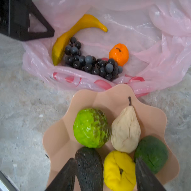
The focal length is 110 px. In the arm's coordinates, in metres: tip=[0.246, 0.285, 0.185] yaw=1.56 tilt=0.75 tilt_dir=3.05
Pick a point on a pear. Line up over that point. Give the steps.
Pear: at (125, 130)
Spot straight below the gripper: (99, 148)
Gap right in the image ≈ 0.051 m
Gap up in the image ≈ 0.030 m
Image right, in the arm's axes = (cos(yaw), sin(yaw)) = (cos(1.56), sin(1.56)) = (0.011, 1.000)
Image up, in the arm's axes = (-sin(yaw), cos(yaw)) = (-1.000, 0.011)
Move = gap right × image right + gap up × image up = 0.051 × (0.011, 1.000) + 0.030 × (-1.000, 0.011) = (-0.029, 0.051) m
New position = tip + move = (0.246, 0.285) + (-0.029, 0.051) = (0.217, 0.336) m
Length of the move = √((-0.029)² + 0.051²) = 0.059 m
Lined up already (within 0.02 m)? 0.059 ≥ 0.02, so no
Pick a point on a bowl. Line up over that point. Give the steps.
Bowl: at (152, 116)
Spot straight below the gripper: (99, 148)
Gap right in the image ≈ 0.115 m
Gap up in the image ≈ 0.059 m
Image right, in the arm's axes = (cos(yaw), sin(yaw)) = (cos(1.56), sin(1.56)) = (0.011, 1.000)
Image up, in the arm's axes = (-sin(yaw), cos(yaw)) = (-1.000, 0.011)
Move = gap right × image right + gap up × image up = 0.115 × (0.011, 1.000) + 0.059 × (-1.000, 0.011) = (-0.058, 0.116) m
New position = tip + move = (0.246, 0.285) + (-0.058, 0.116) = (0.188, 0.401) m
Length of the move = √((-0.058)² + 0.116²) = 0.130 m
Lined up already (within 0.02 m)? 0.130 ≥ 0.02, so no
